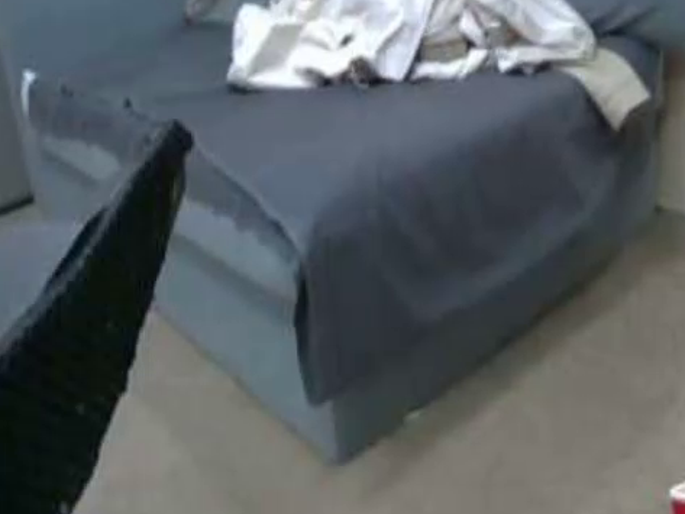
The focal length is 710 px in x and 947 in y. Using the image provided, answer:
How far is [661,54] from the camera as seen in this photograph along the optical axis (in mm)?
1080

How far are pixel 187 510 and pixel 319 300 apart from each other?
0.286 m

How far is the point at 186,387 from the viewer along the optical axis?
43.34 inches

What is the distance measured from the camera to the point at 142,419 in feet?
3.479

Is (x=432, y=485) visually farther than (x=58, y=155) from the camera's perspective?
No

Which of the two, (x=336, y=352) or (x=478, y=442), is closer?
(x=336, y=352)

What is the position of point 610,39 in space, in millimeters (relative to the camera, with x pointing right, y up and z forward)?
(422, 256, 1058)

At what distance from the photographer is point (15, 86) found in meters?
1.768

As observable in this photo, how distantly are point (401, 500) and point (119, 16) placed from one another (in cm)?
132.6

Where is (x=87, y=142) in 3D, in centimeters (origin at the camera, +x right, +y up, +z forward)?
(-45.0, 15.5, 131.9)

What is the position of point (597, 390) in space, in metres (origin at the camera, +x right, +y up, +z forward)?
(0.329, -0.131, 0.894)

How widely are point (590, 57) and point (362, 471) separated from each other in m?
0.548

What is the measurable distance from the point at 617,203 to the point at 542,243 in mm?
209

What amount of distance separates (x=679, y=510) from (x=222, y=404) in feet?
2.083

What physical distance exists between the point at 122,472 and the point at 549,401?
0.554m

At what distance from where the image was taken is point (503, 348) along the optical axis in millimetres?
1013

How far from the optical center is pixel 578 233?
1.003 metres

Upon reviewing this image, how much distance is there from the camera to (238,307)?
3.191ft

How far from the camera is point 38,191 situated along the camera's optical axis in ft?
6.117

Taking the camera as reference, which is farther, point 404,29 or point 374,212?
point 404,29

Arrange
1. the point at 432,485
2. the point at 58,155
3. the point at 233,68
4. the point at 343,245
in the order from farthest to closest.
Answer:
the point at 58,155 > the point at 233,68 > the point at 432,485 > the point at 343,245

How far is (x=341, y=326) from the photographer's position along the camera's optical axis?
2.537ft

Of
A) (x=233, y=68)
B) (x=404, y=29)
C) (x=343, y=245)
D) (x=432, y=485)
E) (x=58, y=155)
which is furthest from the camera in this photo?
(x=58, y=155)
